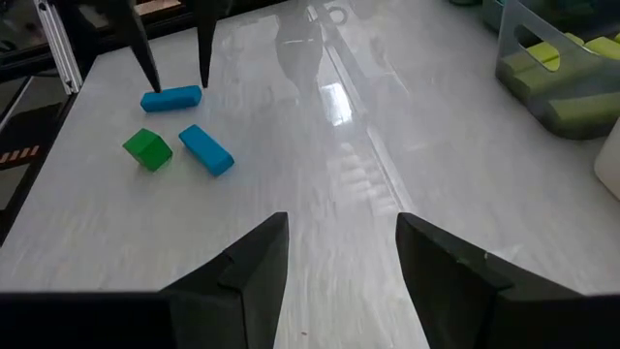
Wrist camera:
Q1. What's the left-right separation from the fingertips to the green block @ [145, 145]?
A1. 0.18 m to the left

